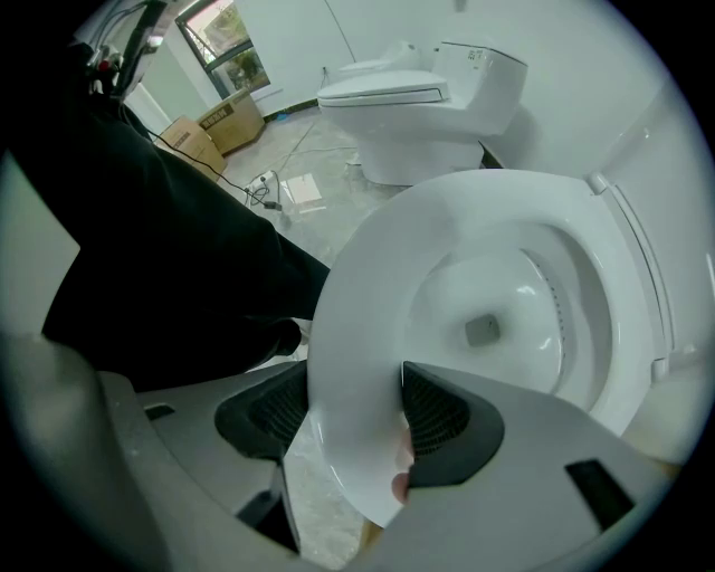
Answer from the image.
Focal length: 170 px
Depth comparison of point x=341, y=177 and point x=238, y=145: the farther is point x=238, y=145.
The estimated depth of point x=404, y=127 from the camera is 43.8 centimeters.
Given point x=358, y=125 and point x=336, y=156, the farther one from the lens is point x=336, y=156.
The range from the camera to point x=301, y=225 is 71.1 centimeters.
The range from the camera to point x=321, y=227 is 69.1 centimeters.
